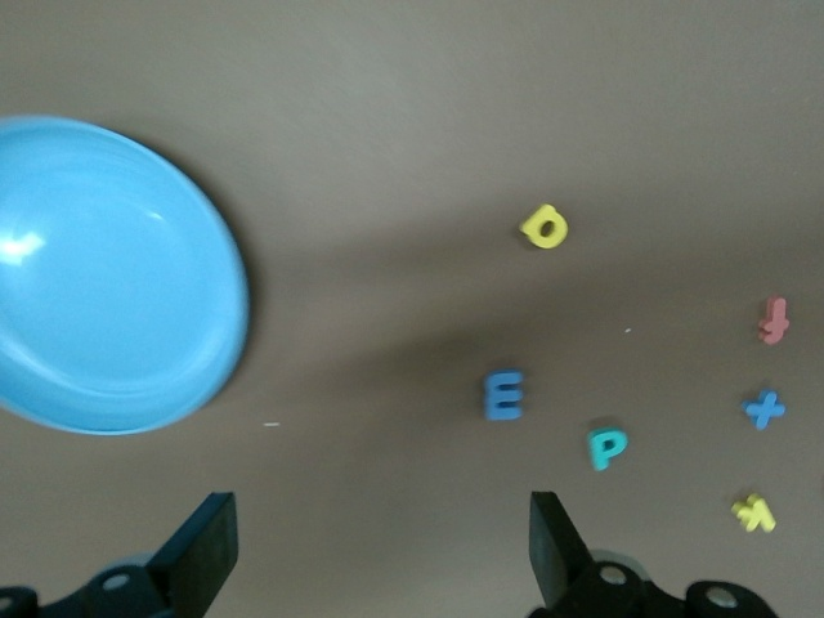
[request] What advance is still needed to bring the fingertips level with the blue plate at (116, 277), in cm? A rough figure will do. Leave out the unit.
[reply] 16
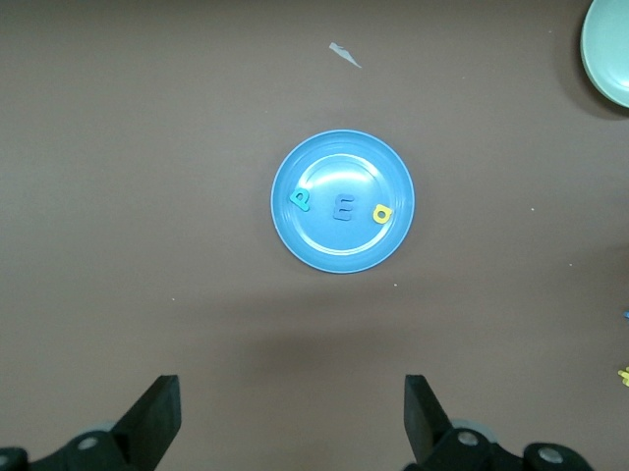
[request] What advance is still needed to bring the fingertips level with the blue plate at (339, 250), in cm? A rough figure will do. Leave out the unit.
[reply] 39
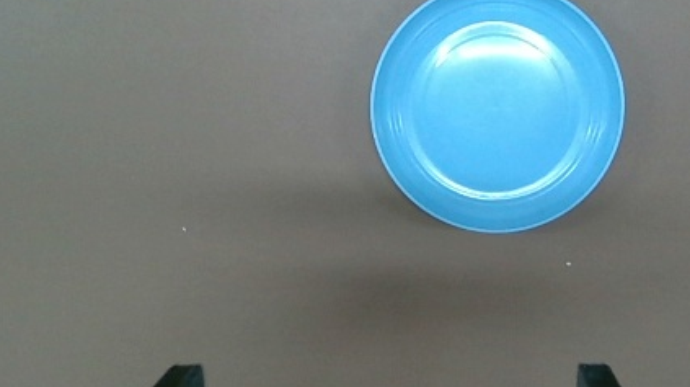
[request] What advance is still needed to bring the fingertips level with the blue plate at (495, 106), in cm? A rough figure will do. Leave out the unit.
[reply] 35
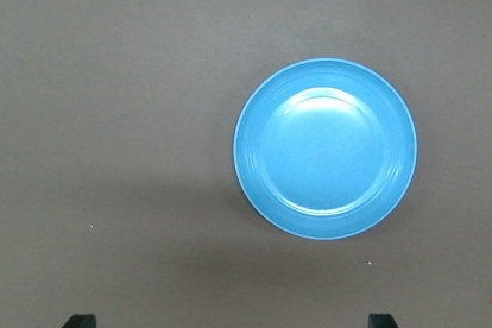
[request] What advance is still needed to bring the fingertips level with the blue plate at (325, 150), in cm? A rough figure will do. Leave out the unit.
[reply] 36
